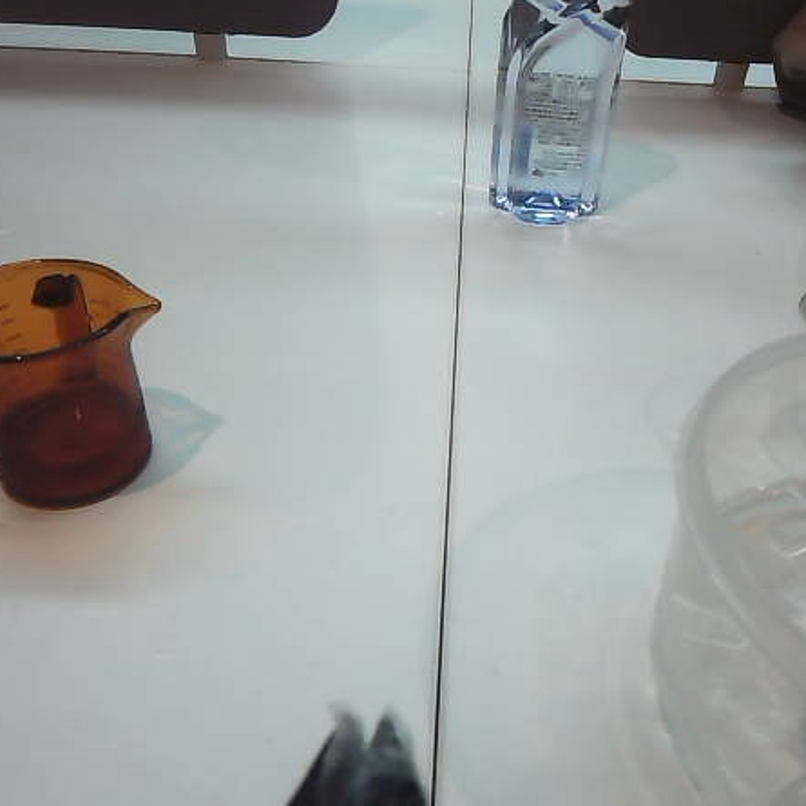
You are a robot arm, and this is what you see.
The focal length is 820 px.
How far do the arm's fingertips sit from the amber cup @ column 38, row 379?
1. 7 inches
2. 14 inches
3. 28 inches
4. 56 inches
1. 7 inches
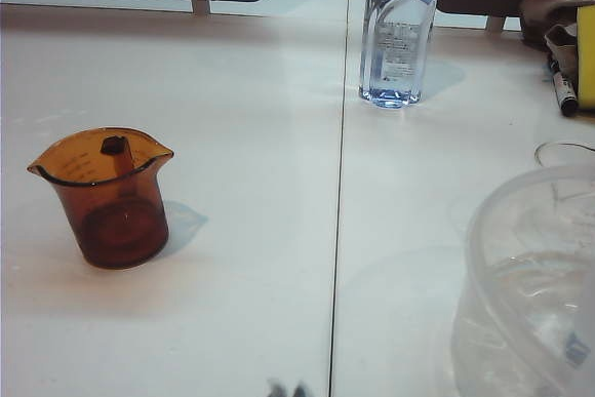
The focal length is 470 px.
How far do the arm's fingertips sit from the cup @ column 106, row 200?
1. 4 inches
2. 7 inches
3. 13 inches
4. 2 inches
2. 7 inches
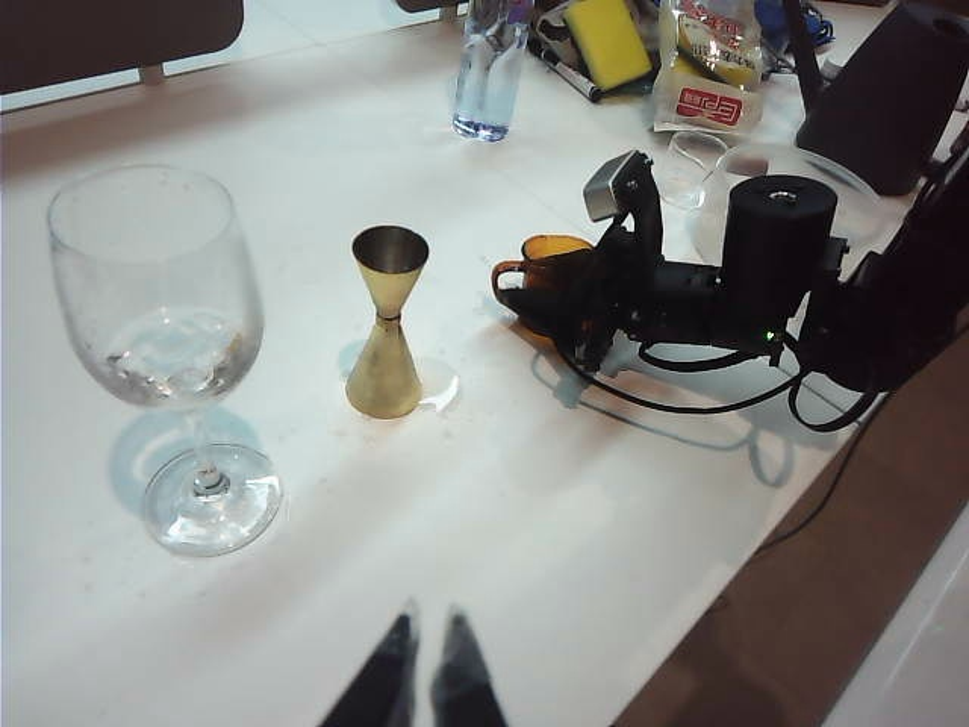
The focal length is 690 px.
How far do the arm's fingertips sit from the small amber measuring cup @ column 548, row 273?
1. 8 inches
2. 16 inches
2. 16 inches
